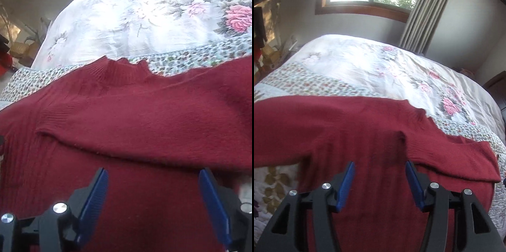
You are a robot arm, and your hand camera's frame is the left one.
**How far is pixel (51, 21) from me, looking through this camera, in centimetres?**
214.5

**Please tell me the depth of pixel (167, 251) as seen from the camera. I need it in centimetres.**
14.8

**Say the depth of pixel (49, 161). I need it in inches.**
10.8

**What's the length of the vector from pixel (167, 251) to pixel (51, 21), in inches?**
107.6

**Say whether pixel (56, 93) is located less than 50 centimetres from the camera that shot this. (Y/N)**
Y.

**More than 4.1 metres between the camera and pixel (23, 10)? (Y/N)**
N.

